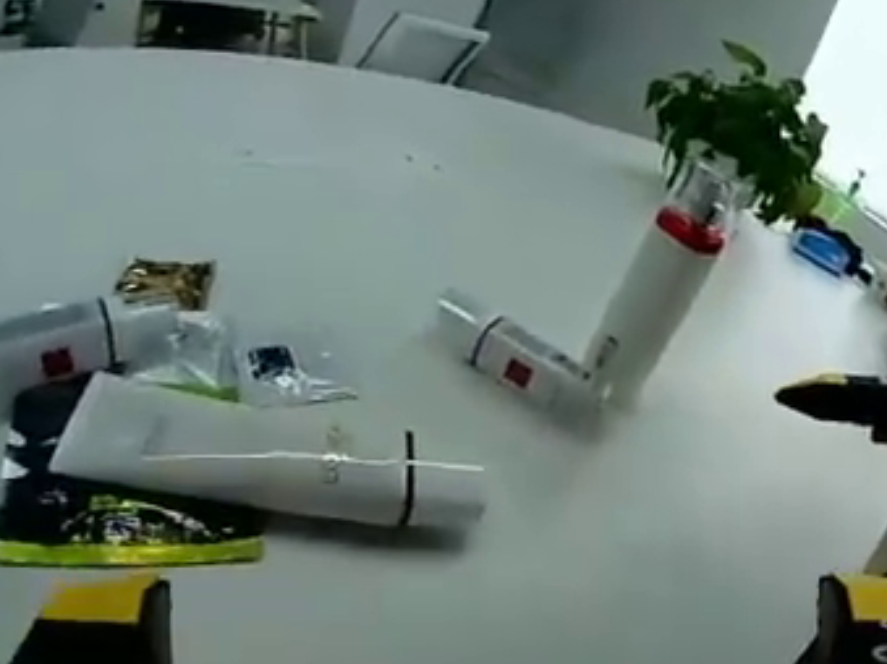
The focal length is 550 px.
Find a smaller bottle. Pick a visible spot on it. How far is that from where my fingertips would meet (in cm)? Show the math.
Where the fingertips would meet: at (485, 549), depth ≈ 12.4 cm
Smaller bottle: at (678, 252), depth ≈ 30.7 cm
Ahead = object depth − fingertip depth = 30.7 − 12.4 = 18.3 cm
Right of the fingertips ≈ 10.9 cm
Down from the fingertips ≈ -9.9 cm
Total distance = √(ahead² + right² + down²) = √(18.3² + 10.9² + (-9.9)²) = 23.5 cm
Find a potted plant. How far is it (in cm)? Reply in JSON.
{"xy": [741, 126], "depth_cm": 86.1}
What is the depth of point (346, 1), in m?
2.45
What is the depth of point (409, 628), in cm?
19.3
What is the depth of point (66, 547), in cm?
15.4
